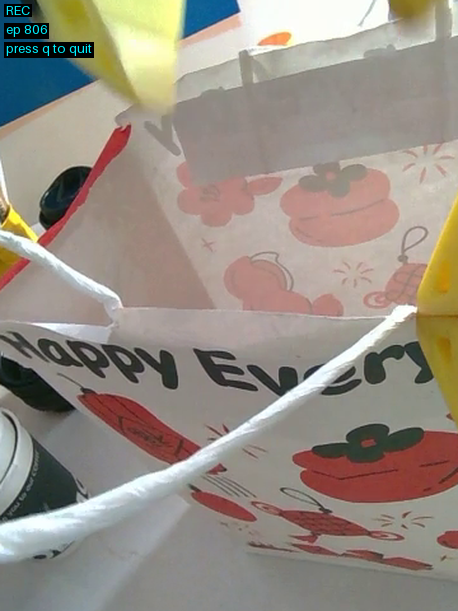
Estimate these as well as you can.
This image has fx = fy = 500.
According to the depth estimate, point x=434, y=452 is 13.1 cm from the camera.
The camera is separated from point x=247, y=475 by 18.2 cm.
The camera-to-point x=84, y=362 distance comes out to 14.2 cm.
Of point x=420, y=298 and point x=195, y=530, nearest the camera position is point x=420, y=298.
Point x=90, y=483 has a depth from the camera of 42.3 cm.
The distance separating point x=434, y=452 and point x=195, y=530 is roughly 27.1 cm.
